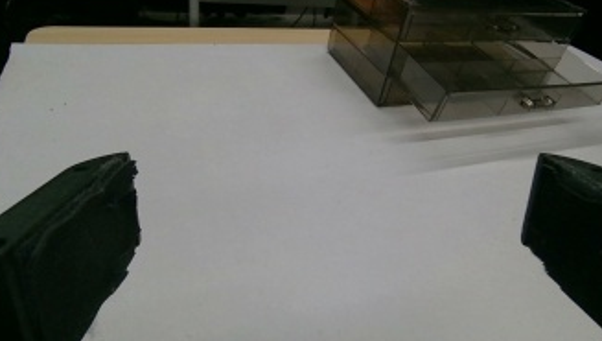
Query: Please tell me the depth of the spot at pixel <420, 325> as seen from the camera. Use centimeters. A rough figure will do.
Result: 23
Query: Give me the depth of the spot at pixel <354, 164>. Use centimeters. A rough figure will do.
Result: 33
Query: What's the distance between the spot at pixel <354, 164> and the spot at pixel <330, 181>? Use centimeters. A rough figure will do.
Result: 3
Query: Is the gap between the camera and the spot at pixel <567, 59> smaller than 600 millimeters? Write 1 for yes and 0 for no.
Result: 1
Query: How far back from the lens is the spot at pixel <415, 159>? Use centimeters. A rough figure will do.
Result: 35
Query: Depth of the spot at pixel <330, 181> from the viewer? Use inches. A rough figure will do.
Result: 12
